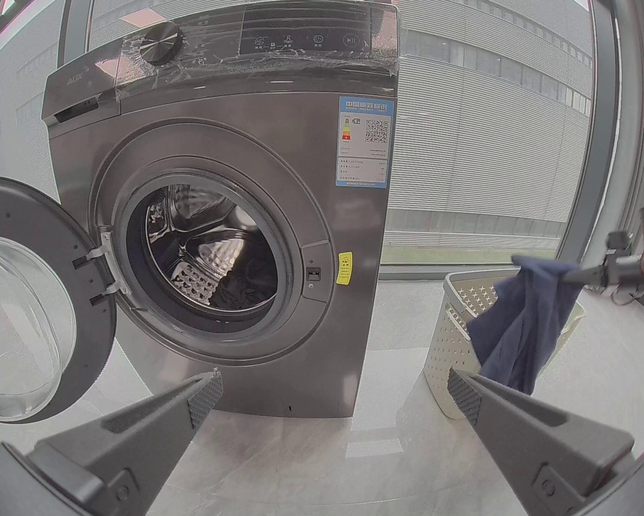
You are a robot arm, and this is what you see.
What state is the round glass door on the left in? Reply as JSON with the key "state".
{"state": "open"}
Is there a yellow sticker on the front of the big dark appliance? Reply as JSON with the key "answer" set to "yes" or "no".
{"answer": "yes"}
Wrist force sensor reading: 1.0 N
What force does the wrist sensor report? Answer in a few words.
1.0 N
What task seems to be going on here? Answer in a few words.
moving laundry between a basket and a washing machine
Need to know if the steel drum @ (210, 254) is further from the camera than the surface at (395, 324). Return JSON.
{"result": false}
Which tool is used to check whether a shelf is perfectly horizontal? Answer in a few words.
a spirit level
